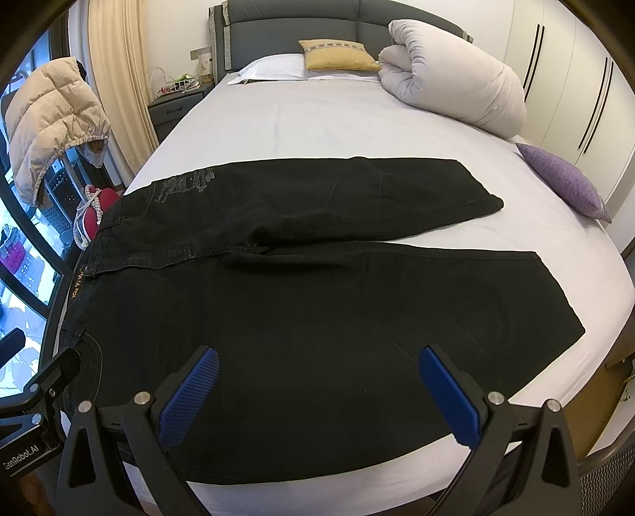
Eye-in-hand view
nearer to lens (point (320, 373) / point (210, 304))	point (320, 373)
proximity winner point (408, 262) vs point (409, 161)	point (408, 262)
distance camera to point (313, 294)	238 mm
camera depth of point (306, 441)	157 mm
